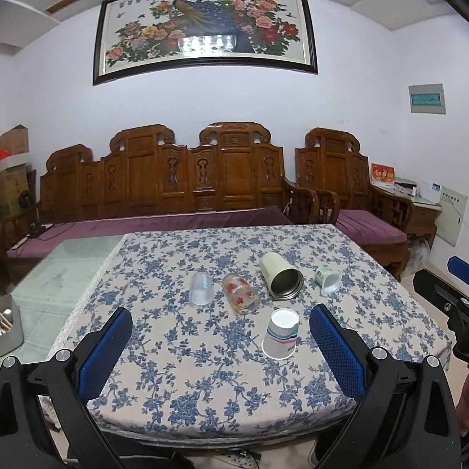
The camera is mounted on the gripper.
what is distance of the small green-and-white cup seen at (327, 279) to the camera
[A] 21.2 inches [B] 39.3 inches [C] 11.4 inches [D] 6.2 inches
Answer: A
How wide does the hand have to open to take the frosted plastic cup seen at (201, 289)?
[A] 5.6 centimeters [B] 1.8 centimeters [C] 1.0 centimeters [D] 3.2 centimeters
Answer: A
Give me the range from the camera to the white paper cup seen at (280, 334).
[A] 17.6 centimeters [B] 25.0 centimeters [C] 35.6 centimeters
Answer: C
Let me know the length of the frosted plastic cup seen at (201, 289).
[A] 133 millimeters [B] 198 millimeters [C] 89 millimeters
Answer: C
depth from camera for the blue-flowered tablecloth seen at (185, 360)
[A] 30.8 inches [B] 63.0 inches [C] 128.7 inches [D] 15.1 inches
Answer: D
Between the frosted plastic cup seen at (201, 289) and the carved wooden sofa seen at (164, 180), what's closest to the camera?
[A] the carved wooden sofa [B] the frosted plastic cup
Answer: B
